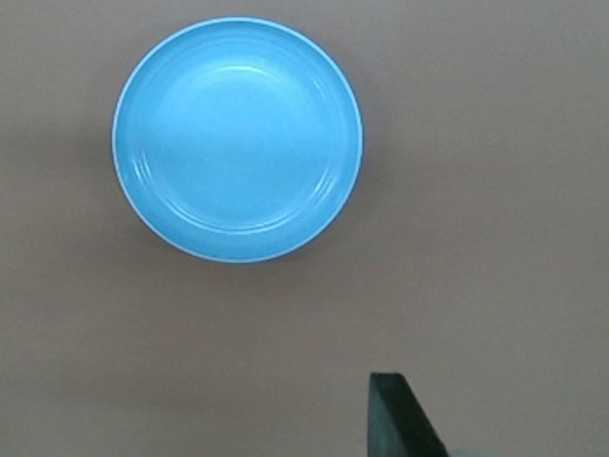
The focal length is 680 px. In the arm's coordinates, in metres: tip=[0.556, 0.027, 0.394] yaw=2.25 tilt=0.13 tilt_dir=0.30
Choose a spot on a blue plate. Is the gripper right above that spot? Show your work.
Blue plate: at (237, 133)
Going straight down, the gripper lands at: (224, 108)
Offset right in the picture: about 0.011 m
Offset up in the picture: about -0.022 m
Picture right, in the arm's axes = (cos(yaw), sin(yaw)) = (cos(2.25), sin(2.25)) = (-0.628, 0.778)
Picture up, in the arm's axes = (-sin(yaw), cos(yaw)) = (-0.778, -0.628)
Move = offset right * picture right + offset up * picture up = 0.011 * (-0.628, 0.778) + (-0.022) * (-0.778, -0.628) = (0.010, 0.022) m
New position = tip + move = (0.556, 0.027) + (0.010, 0.022) = (0.566, 0.049) m
Length of the move = sqrt(0.010^2 + 0.022^2) = 0.024 m
Lined up (within 0.02 m)? 0.024 >= 0.02, so no
